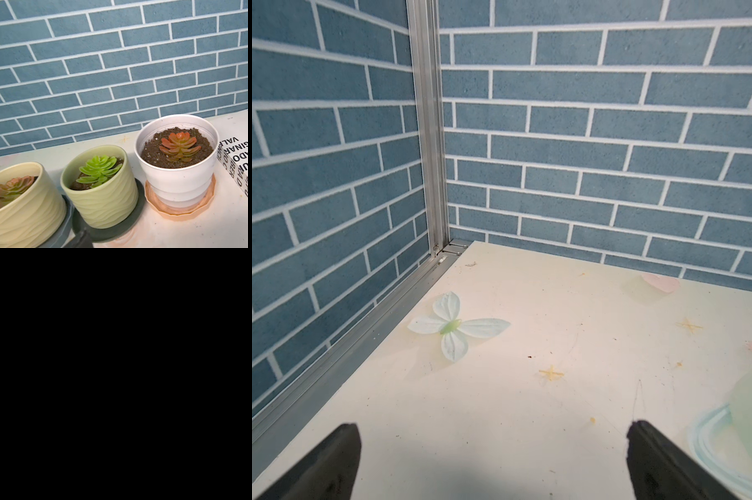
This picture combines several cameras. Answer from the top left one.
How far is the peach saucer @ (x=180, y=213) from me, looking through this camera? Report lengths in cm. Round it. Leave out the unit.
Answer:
28
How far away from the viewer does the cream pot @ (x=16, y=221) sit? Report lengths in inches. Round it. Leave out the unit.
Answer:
12
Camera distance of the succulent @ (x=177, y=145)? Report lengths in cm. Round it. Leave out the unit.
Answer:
27
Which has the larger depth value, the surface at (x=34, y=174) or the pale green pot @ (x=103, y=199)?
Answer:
surface at (x=34, y=174)
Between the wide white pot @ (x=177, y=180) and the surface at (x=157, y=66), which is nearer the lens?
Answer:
wide white pot @ (x=177, y=180)
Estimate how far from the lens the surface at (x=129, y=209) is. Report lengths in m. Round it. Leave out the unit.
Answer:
0.31
